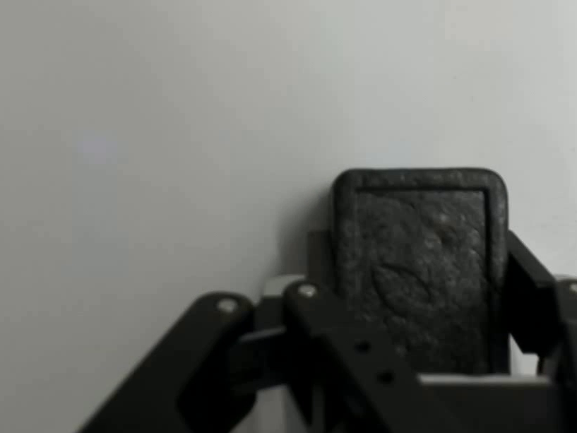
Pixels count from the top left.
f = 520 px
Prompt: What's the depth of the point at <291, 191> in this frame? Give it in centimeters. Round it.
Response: 19 cm

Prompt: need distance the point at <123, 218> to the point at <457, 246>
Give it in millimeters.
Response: 122 mm

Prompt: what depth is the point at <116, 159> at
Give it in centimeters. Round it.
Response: 20 cm

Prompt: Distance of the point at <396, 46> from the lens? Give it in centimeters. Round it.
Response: 19 cm

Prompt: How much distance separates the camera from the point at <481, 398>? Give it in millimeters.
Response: 91 mm

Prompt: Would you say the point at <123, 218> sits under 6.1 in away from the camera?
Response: No

